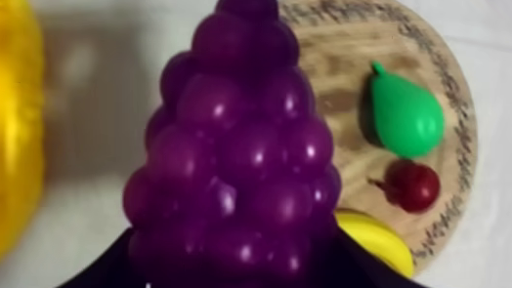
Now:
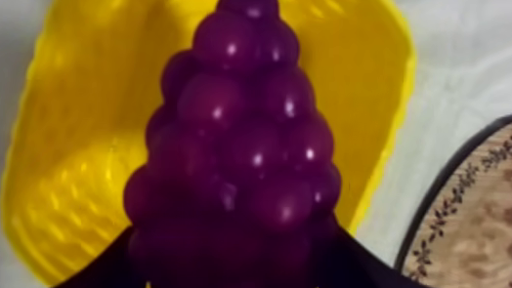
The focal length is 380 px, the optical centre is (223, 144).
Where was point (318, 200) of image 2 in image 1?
on the gripper
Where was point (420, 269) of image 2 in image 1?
hidden
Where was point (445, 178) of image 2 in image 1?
hidden
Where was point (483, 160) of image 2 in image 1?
hidden
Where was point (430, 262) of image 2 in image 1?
hidden
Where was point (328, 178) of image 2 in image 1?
on the gripper
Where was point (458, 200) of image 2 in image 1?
hidden
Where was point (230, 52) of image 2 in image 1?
moved
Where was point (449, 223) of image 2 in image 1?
hidden
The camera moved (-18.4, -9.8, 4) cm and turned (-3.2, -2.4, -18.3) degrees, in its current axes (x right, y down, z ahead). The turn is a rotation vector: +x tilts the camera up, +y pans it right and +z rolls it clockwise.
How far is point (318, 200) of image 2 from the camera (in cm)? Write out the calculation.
In image 1: it moves with the camera, so can't triangulate
Estimated depth: about 10.8 cm
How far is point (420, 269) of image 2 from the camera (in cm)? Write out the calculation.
In image 1: hidden, so can't triangulate
Estimated depth: about 31.3 cm
